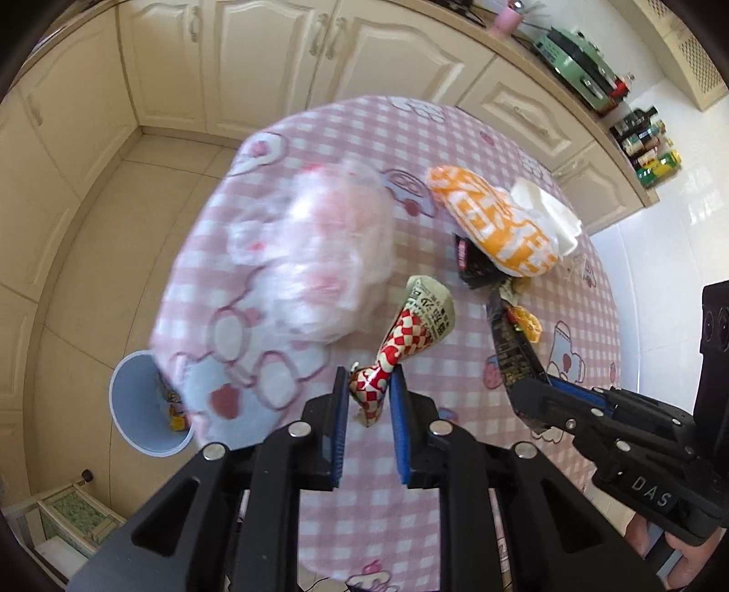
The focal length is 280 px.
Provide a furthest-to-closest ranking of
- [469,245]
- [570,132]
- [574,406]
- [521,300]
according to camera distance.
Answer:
[570,132] → [521,300] → [469,245] → [574,406]

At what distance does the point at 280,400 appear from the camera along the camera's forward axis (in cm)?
15.7

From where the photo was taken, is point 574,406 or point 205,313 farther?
point 205,313

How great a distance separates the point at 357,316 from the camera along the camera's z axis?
159 millimetres

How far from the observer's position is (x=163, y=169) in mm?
816

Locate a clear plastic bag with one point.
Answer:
(319, 255)

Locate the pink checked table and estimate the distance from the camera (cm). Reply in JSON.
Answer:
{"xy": [372, 508], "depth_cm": 15.4}

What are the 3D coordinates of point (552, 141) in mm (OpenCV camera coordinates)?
(561, -492, 601)

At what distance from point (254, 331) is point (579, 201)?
3.707ft

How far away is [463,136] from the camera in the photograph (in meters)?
0.285

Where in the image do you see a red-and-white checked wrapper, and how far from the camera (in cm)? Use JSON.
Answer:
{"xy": [410, 333], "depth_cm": 12.2}

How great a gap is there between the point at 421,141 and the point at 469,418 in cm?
26.9

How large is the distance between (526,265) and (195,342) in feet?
0.788

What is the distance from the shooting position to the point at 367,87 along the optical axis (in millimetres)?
616

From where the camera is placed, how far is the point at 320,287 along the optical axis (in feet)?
0.487

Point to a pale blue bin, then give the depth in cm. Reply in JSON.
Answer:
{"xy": [146, 410], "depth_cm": 55.7}

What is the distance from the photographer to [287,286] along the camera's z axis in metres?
0.151

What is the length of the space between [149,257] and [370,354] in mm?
954

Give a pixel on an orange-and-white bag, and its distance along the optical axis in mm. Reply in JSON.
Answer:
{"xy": [495, 228], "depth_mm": 195}

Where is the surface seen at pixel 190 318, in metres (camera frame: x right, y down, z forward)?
(-0.111, 0.009, 0.150)

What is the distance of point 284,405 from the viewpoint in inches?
6.18

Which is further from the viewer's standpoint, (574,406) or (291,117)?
(291,117)
